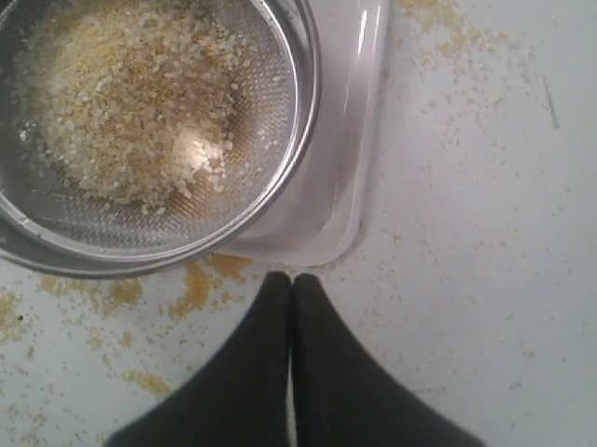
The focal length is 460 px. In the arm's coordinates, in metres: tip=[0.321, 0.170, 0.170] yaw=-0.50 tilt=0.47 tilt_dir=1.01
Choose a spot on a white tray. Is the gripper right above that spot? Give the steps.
White tray: at (310, 227)
Spot straight below the gripper: (282, 286)
Gap right in the image ~ 0.017 m
Gap up in the image ~ 0.038 m
Image right, in the arm's axes = (cos(yaw), sin(yaw)) = (cos(-0.50), sin(-0.50)) = (0.878, -0.479)
Image up, in the arm's axes = (-sin(yaw), cos(yaw)) = (0.479, 0.878)
Move = gap right * image right + gap up * image up = 0.017 * (0.878, -0.479) + 0.038 * (0.479, 0.878) = (0.033, 0.025) m
Target = tip + move = (0.321, 0.170) + (0.033, 0.025) = (0.354, 0.195) m
Length of the move = sqrt(0.033**2 + 0.025**2) = 0.041 m
Lined up (within 0.02 m)? 0.041 >= 0.02, so no
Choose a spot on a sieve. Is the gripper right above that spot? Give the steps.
Sieve: at (52, 214)
Spot straight below the gripper: (282, 286)
Gap right in the image ~ -0.131 m
Gap up in the image ~ 0.040 m
Image right, in the arm's axes = (cos(yaw), sin(yaw)) = (cos(-0.50), sin(-0.50)) = (0.878, -0.479)
Image up, in the arm's axes = (-sin(yaw), cos(yaw)) = (0.479, 0.878)
Move = gap right * image right + gap up * image up = -0.131 * (0.878, -0.479) + 0.040 * (0.479, 0.878) = (-0.096, 0.098) m
Target = tip + move = (0.321, 0.170) + (-0.096, 0.098) = (0.225, 0.268) m
Length of the move = sqrt((-0.096)**2 + 0.098**2) = 0.137 m
Lined up (within 0.02 m)? 0.137 >= 0.02, so no
